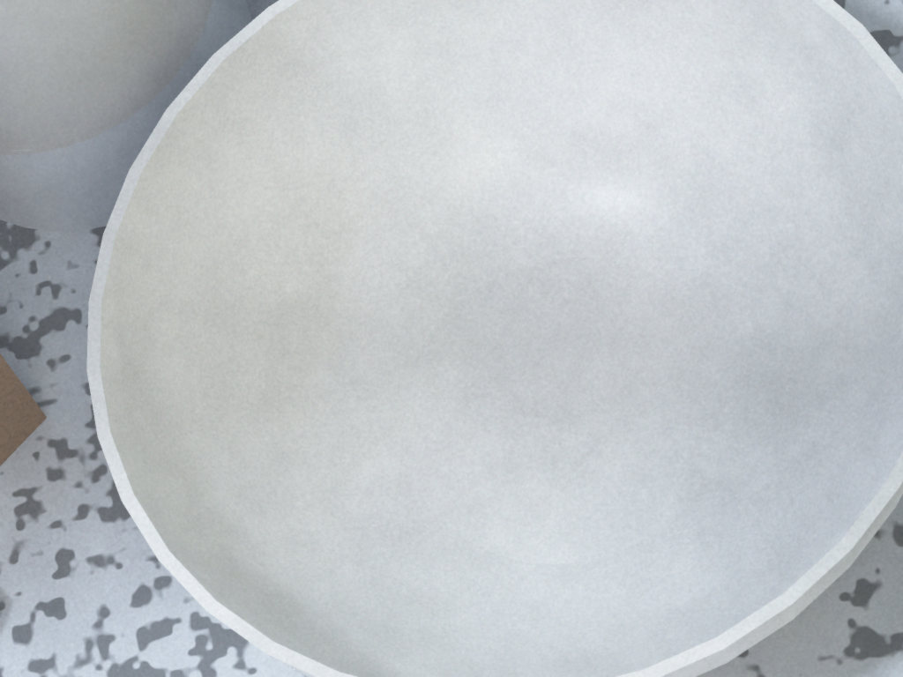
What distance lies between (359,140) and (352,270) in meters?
0.03

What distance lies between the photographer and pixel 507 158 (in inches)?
33.77

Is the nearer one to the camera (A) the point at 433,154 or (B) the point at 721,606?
(B) the point at 721,606

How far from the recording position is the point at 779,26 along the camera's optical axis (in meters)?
0.82

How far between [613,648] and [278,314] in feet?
0.39

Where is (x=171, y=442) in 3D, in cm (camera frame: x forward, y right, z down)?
(81.3, -6.3, 2.3)

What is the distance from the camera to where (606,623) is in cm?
80.5

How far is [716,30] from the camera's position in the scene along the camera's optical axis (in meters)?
0.83

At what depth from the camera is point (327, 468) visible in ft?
2.75

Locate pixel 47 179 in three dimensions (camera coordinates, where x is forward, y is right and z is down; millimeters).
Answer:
(866, -97, -38)

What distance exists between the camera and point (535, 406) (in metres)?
0.84

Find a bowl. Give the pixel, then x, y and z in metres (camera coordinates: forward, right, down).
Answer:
(511, 331), at (0.849, 0.014, -0.002)

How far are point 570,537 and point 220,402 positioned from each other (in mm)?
86

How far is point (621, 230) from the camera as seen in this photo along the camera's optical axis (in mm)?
853

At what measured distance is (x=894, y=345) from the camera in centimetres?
80.0

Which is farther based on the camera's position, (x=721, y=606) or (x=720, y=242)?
(x=720, y=242)

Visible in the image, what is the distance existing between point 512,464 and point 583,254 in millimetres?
56
